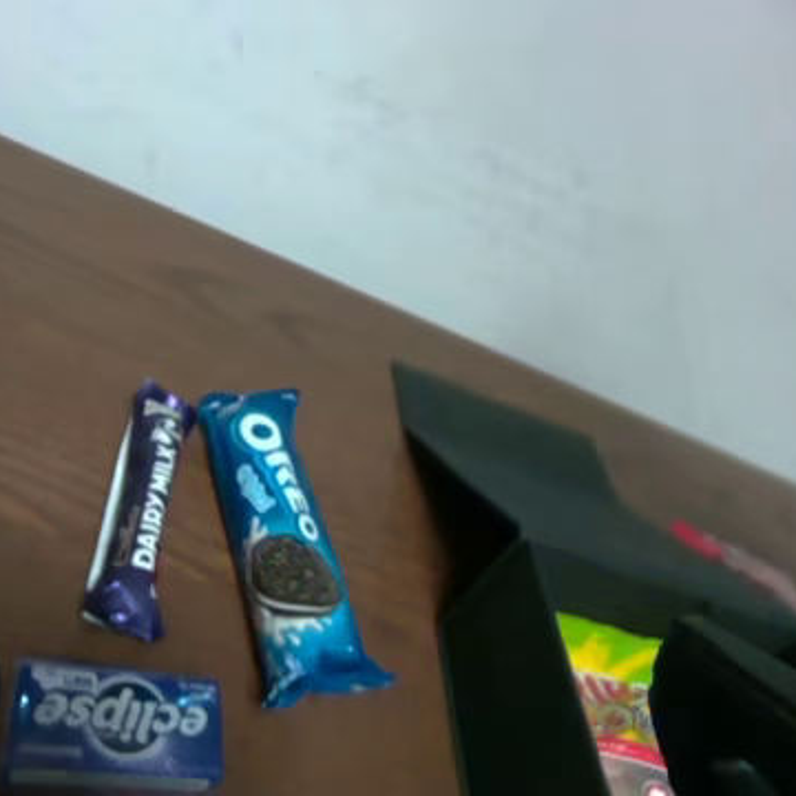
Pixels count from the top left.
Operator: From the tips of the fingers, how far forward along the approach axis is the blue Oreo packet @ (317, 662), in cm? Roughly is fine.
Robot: 15 cm
